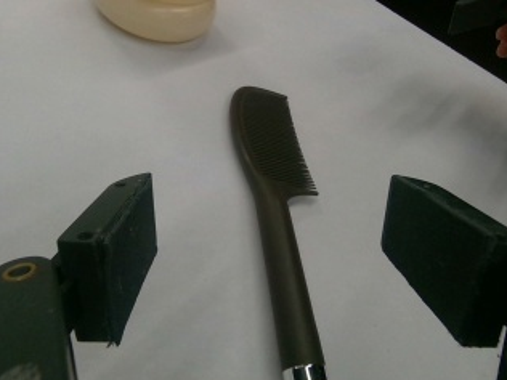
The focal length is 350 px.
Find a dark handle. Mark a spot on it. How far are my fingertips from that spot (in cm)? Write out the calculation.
Where the fingertips would meet: pixel (265, 198), depth ≈ 11.2 cm
Dark handle: pixel (299, 343), depth ≈ 15.0 cm
Ahead = object depth - fingertip depth = 15.0 - 11.2 = 3.8 cm
Right of the fingertips ≈ 1.8 cm
Down from the fingertips ≈ 6.3 cm
Total distance = sqrt(ahead^2 + right^2 + down^2) = sqrt(3.8^2 + 1.8^2 + 6.3^2) = 7.6 cm
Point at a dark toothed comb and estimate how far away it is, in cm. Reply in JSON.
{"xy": [265, 140], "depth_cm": 24.1}
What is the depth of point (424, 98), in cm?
36.5
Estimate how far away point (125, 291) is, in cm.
8.1
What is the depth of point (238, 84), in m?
0.283
